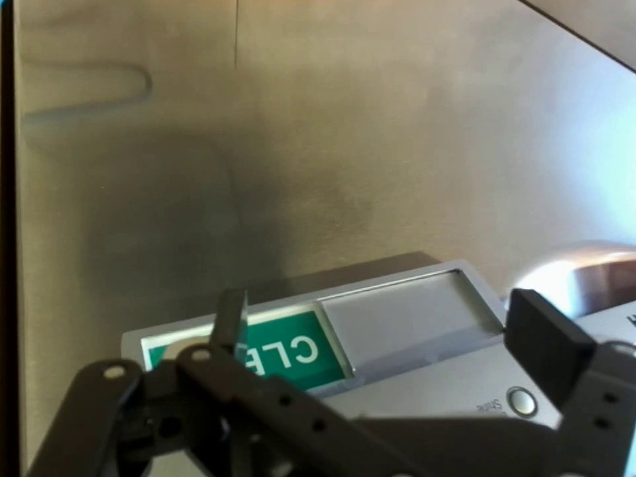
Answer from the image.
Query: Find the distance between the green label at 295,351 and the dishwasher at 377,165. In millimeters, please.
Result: 159 millimeters
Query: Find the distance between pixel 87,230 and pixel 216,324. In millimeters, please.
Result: 141 millimeters
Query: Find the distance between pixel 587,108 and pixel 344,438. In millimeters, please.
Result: 460 millimeters
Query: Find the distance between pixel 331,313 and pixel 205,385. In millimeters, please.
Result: 124 millimeters
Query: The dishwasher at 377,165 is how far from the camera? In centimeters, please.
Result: I'd say 32.3 centimeters.
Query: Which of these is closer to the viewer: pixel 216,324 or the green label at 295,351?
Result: Closer: pixel 216,324
